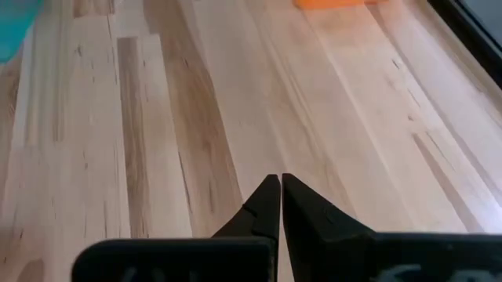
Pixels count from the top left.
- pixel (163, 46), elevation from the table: 0.0 centimetres
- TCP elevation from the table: 10.5 centimetres
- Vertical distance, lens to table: 21.1 centimetres
